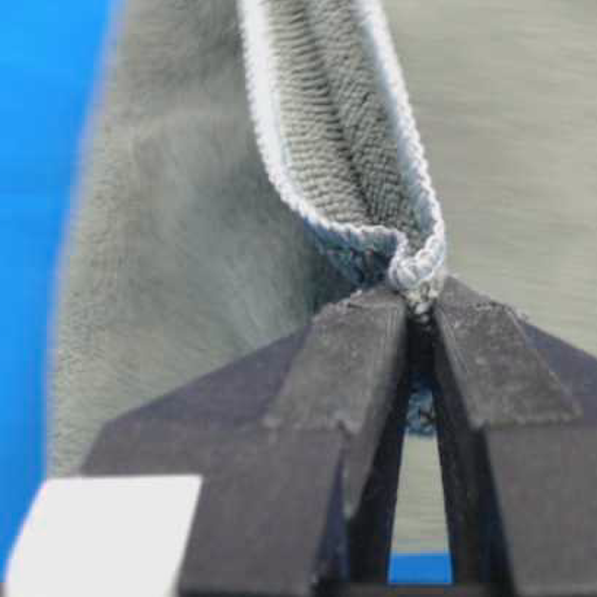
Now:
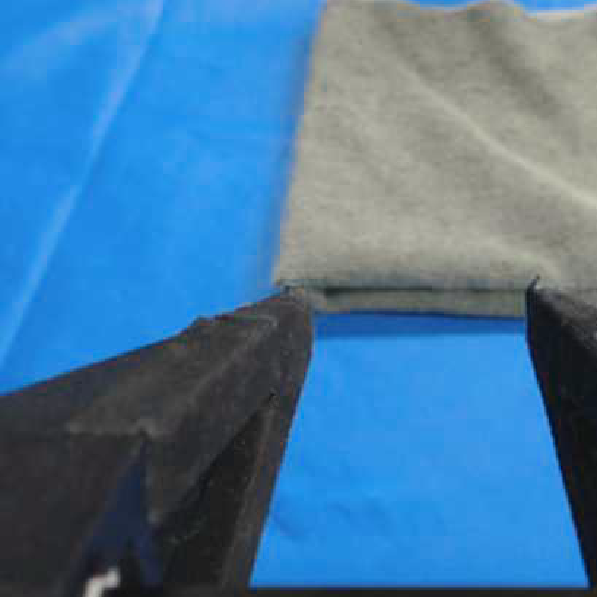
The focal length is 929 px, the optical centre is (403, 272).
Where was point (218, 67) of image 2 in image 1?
out of view
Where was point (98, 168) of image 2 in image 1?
out of view
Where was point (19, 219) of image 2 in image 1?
out of view
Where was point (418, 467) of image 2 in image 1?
out of view
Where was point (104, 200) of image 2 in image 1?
out of view
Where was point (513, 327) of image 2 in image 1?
hidden
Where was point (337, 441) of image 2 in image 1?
out of view
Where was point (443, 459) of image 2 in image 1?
out of view
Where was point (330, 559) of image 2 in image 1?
out of view
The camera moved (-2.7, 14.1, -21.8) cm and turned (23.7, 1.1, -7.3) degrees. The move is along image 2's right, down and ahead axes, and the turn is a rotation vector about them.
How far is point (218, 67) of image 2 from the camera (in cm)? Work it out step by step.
In image 1: out of view, so can't triangulate
Depth by eye ≈ 54.7 cm
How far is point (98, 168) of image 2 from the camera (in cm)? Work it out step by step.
In image 1: out of view, so can't triangulate
Depth by eye ≈ 48.4 cm
